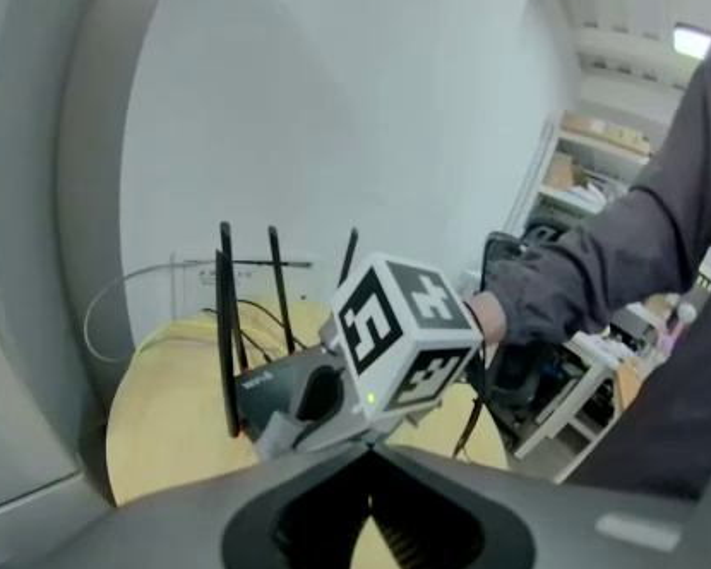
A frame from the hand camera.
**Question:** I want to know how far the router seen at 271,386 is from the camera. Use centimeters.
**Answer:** About 28.9 centimeters.

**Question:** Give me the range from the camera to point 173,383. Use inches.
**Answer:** About 11.5 inches.

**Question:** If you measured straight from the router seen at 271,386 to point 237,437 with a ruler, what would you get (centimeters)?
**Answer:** About 7.4 centimeters.

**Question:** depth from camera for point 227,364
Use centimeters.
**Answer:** About 21.0 centimeters.

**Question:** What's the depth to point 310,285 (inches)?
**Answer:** About 25.2 inches.

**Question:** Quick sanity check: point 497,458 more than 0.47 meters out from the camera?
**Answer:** Nope.

